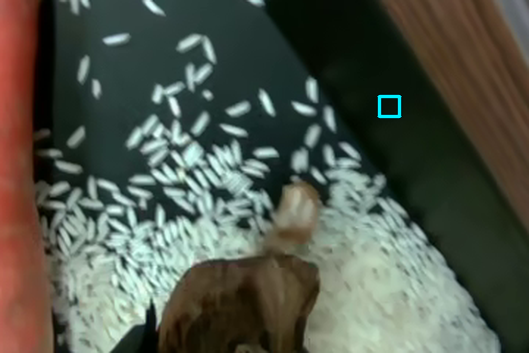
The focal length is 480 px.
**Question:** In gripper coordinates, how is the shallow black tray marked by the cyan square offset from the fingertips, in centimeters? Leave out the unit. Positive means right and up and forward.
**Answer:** (4.3, 3.8, 4.1)

